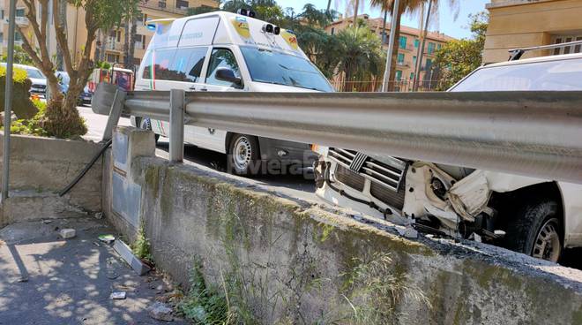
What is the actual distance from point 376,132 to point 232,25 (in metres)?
5.81

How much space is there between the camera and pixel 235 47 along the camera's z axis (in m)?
7.14

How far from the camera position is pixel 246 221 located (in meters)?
2.79

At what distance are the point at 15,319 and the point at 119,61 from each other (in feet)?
190

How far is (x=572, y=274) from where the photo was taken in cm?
160

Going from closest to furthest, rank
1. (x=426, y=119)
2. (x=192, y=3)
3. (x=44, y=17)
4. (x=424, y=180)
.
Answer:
(x=426, y=119)
(x=424, y=180)
(x=44, y=17)
(x=192, y=3)

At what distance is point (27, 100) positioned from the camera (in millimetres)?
9047

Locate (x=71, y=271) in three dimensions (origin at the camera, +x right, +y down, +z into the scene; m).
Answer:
(-1.83, 0.91, 3.67)

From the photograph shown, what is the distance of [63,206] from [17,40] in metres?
47.0

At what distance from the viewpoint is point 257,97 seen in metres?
3.09

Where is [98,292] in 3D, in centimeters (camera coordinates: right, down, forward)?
(-146, 98, 333)

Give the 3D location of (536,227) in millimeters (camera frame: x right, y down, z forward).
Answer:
(1903, 502, 3406)

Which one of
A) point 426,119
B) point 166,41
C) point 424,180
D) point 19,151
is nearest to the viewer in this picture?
point 426,119

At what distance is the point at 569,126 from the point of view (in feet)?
5.20

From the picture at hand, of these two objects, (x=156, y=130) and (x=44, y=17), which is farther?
(x=156, y=130)

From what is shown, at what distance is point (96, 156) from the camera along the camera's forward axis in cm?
516

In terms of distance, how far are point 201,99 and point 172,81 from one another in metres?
4.88

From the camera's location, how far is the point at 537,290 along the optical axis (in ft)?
5.12

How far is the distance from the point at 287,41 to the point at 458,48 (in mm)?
19094

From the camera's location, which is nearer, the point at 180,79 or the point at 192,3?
the point at 180,79

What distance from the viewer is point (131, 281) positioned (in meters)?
3.55

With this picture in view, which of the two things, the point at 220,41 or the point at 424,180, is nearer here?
the point at 424,180

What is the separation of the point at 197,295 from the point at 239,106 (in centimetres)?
139
